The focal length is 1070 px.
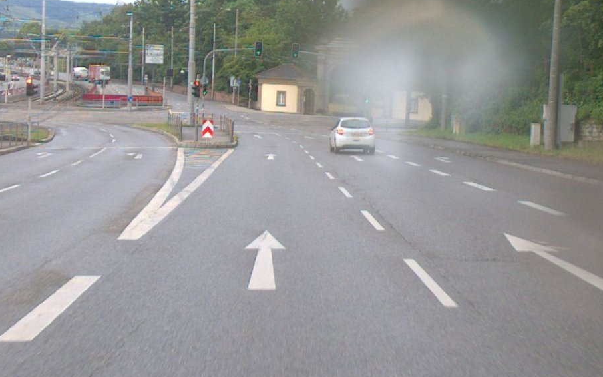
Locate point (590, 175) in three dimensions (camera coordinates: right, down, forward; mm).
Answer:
(7159, -308, 26628)

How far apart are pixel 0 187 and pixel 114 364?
50.9 feet

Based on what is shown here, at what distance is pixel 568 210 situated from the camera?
1702 cm

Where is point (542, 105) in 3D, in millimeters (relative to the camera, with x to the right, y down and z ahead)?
(11492, -3764, 51098)

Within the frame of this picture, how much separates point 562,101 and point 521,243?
103 ft

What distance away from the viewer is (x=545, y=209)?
17131 millimetres

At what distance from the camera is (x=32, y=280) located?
9.83 meters

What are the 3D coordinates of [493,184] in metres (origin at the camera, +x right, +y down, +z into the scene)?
(4.13, -0.07, 23.06)

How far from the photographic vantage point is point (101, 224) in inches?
575

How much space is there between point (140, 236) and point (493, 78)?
62298mm

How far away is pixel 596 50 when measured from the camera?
50290 mm

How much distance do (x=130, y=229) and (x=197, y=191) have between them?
638 centimetres

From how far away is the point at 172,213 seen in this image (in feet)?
54.0

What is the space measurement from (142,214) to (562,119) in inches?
1189

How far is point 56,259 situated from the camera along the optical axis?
1114 centimetres

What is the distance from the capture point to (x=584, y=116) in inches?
1694

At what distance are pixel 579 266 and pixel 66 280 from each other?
5013mm

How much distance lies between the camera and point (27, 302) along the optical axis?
8.67 metres
